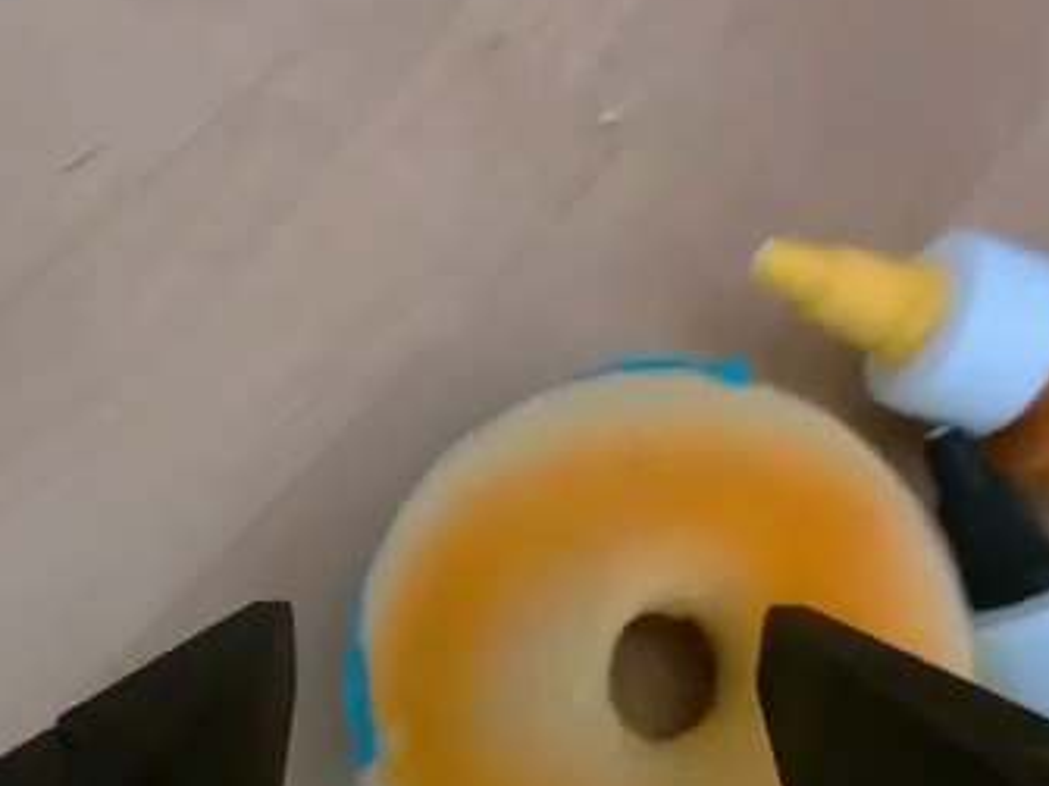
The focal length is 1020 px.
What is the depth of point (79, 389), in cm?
15.0
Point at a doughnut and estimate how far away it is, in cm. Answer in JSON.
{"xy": [662, 499], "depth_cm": 13.2}
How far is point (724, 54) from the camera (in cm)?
17.4
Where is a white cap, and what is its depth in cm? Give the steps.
Location: (975, 374)
Endpoints: (935, 422), (1023, 245)
Apparent size = √((1023 − 935)² + (422 − 245)²) = 198 px
Physical size ≈ 2.9 cm
Distance = focal length × physical size / apparent size = 1020 × 2.9 / 198 = 14.9 cm
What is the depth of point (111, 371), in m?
0.151
